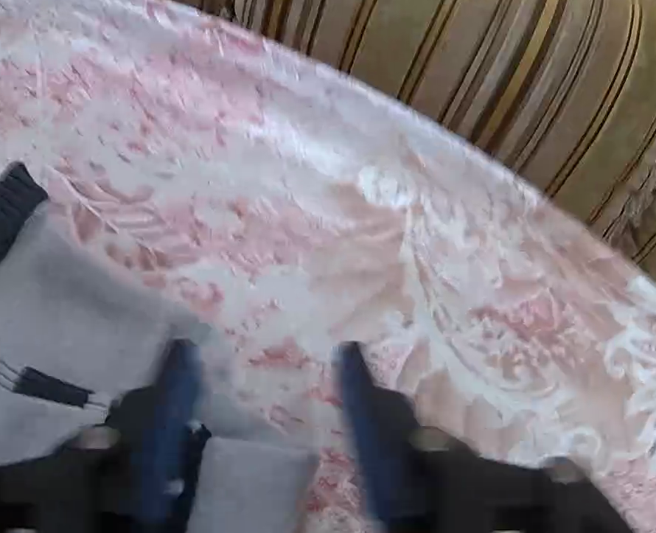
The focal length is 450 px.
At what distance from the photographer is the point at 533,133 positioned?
14.91 inches

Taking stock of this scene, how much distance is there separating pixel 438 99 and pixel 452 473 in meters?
0.378

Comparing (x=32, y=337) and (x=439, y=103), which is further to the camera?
(x=439, y=103)

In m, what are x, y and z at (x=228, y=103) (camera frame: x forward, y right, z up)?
(0.191, -0.043, 0.073)

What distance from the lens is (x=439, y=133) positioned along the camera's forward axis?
209mm

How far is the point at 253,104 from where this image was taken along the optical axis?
7.60 inches

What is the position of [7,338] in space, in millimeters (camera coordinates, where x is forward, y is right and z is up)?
(122, -105, -26)

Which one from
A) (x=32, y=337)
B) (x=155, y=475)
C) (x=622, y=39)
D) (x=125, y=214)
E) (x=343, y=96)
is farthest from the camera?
(x=622, y=39)

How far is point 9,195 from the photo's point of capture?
134 mm

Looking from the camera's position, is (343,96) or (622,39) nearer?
(343,96)

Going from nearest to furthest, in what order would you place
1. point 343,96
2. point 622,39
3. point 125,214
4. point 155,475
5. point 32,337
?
point 155,475, point 32,337, point 125,214, point 343,96, point 622,39

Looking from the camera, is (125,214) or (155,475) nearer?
(155,475)

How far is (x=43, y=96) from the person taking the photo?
17.1cm

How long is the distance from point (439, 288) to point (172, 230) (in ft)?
0.348

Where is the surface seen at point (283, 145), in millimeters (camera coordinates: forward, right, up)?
(187, -18, 51)

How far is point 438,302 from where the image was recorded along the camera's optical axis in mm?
175

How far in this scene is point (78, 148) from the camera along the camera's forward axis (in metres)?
0.165

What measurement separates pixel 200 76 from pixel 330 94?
0.062 meters

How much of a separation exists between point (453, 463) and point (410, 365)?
8.7cm

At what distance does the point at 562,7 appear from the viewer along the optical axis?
320mm

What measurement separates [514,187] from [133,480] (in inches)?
8.00

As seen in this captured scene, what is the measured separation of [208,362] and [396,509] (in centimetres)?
9.5

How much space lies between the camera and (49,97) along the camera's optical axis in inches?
6.73
